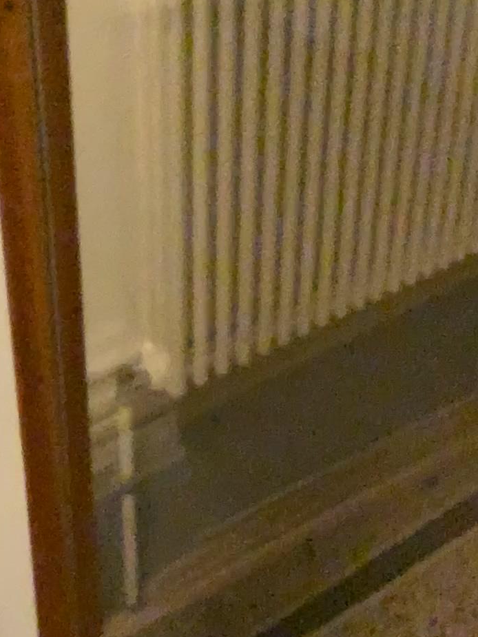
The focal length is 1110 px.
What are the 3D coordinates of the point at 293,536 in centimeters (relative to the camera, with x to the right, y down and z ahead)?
(10, 41, 212)

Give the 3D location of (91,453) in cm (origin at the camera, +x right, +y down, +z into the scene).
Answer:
(-24, 22, 181)

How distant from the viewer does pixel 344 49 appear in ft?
5.61

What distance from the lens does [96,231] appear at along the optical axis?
169 centimetres

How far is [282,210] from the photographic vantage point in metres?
1.76

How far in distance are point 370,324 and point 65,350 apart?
1.48 metres

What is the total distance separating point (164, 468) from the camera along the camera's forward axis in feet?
6.30

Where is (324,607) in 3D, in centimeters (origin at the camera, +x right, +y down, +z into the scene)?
(15, 50, 195)

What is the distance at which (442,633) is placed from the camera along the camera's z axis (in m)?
1.91

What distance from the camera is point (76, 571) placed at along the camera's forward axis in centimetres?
86

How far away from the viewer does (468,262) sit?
7.38 ft

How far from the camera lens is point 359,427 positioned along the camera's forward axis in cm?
230

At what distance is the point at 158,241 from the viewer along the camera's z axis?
162cm
